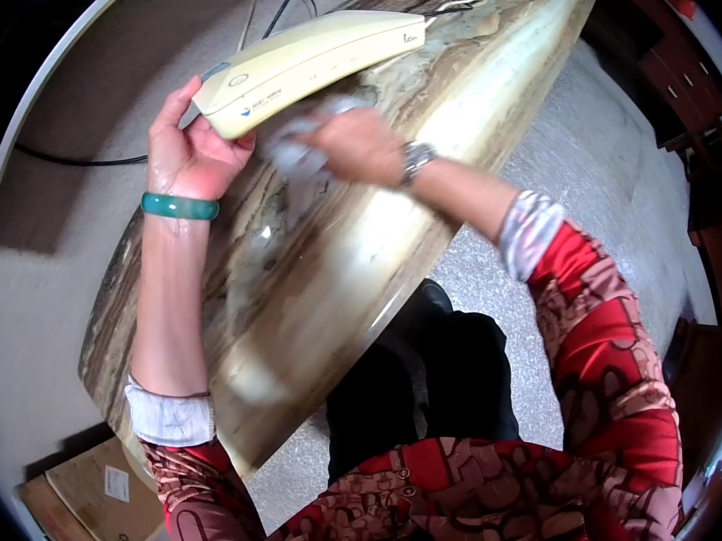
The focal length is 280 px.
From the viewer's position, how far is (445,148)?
1.014 feet

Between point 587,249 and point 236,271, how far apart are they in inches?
14.22

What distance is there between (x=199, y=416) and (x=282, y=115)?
32.2cm

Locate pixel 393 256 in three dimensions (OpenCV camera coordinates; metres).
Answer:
(0.036, -0.016, 0.306)

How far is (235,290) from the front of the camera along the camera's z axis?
1.018ft

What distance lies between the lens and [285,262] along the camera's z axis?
31.2 cm

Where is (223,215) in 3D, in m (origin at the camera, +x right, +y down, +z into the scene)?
(-0.172, -0.069, 0.313)

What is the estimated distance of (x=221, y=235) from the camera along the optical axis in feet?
1.02

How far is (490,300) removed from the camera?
72.3cm

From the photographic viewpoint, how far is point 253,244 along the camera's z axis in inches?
12.30

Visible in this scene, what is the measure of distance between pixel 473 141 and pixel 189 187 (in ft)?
1.05

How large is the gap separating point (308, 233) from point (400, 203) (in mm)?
109

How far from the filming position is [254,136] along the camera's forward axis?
20.2cm

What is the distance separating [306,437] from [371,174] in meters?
0.77

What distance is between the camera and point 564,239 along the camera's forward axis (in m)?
0.18

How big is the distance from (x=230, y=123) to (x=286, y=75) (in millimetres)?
46

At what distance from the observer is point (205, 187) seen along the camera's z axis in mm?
169

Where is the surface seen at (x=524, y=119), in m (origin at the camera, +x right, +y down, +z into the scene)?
(0.237, -0.220, 0.309)
